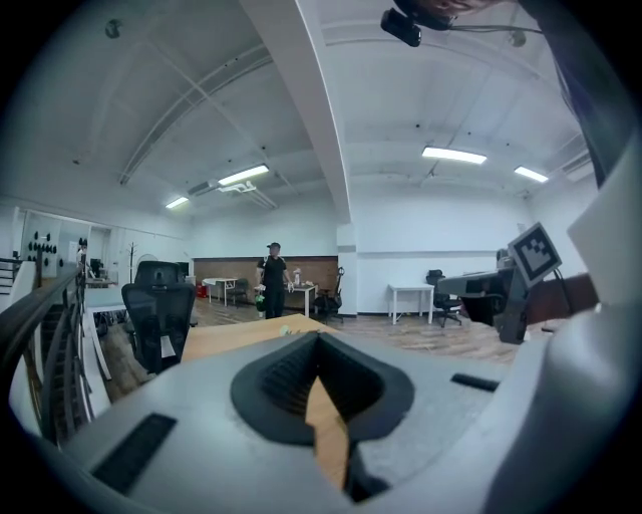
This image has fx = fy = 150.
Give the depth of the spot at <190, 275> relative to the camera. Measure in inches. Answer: Roughly 173 in
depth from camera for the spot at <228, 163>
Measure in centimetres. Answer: Roughly 266 cm
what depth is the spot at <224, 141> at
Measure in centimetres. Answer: Roughly 206 cm
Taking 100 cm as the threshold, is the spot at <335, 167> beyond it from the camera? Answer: Yes
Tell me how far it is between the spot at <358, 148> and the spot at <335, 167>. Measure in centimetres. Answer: Roughly 164 cm
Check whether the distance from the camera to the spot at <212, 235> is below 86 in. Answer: No
